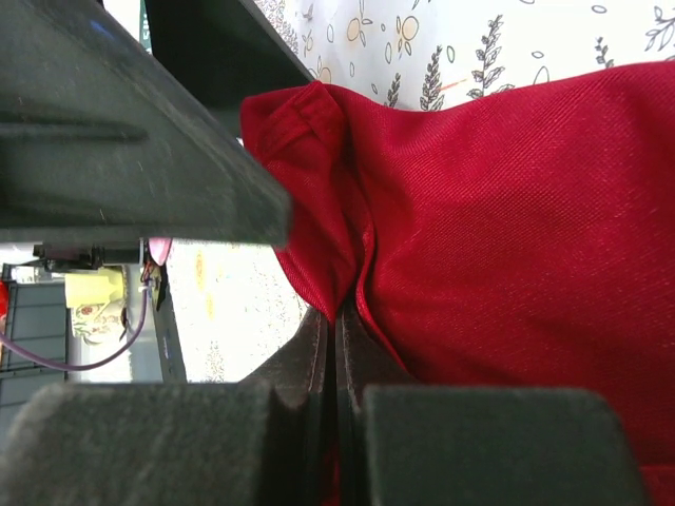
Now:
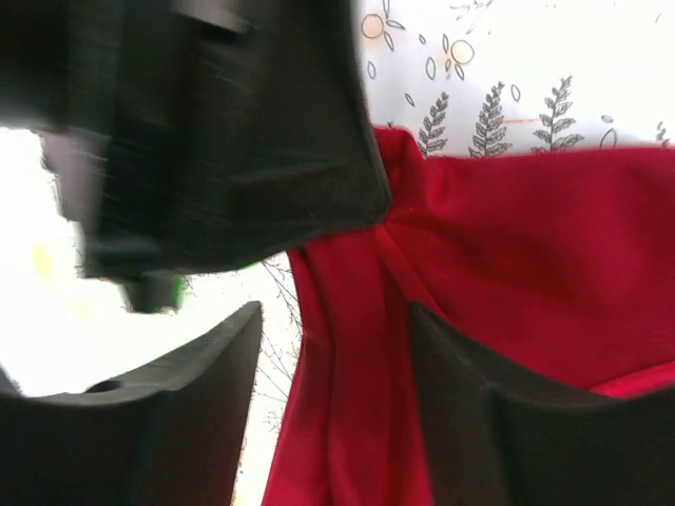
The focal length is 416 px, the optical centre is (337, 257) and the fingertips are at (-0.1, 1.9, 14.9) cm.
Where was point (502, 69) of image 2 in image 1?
[440, 32]
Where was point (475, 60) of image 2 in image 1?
[419, 32]
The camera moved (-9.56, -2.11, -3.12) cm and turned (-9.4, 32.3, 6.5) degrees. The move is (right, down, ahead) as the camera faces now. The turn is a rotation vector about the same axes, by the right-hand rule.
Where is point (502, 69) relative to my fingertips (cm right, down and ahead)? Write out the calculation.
Match in image 1: (440, 32)
Lens distortion: small
With the camera's turn undone = (440, 32) rotated by (9.4, -32.3, -6.5) degrees = (161, -77)
Shift in x = 161 - 502 = -341 px
Pixels from centre = 161 - 337 = -176 px
Depth = (focal length × move right - pixels from centre × move ahead) / shift = (416 × (-9.56) - (-176) × (-3.12)) / (-341) = (-3976.96 - 549.12) / (-341) = -4526.08 / (-341) = 13.3 cm
Right of the camera = (x - centre x) × depth / focal length = (502 - 337) × 13.3 / 416 = 5.3 cm
Down from the camera = (y - centre y) × depth / focal length = (69 - 257) × 13.3 / 416 = -6.0 cm
Offset = (right, down, depth) - fingertips = (5.3, -6.0, 13.3) - (-0.1, 1.9, 14.9) = (5.4, -7.9, -1.6) cm
Would the fingertips close on that exact spot? no
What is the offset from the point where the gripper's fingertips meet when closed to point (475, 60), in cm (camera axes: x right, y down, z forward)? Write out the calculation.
Match in image 1: (419, 32)
Lens distortion: small
With the camera's turn undone = (419, 32) rotated by (9.4, -32.3, -6.5) degrees = (134, -84)
Shift in x = 134 - 475 = -341 px
Pixels from centre = 134 - 337 = -203 px
Depth = (focal length × move right - pixels from centre × move ahead) / shift = (416 × (-9.56) - (-203) × (-3.12)) / (-341) = (-3976.96 - 633.36) / (-341) = -4610.32 / (-341) = 13.5 cm
Right of the camera = (x - centre x) × depth / focal length = (475 - 337) × 13.5 / 416 = 4.5 cm
Down from the camera = (y - centre y) × depth / focal length = (60 - 257) × 13.5 / 416 = -6.4 cm
Offset = (right, down, depth) - fingertips = (4.5, -6.4, 13.5) - (-0.1, 1.9, 14.9) = (4.6, -8.3, -1.4) cm
Would the fingertips close on that exact spot? no
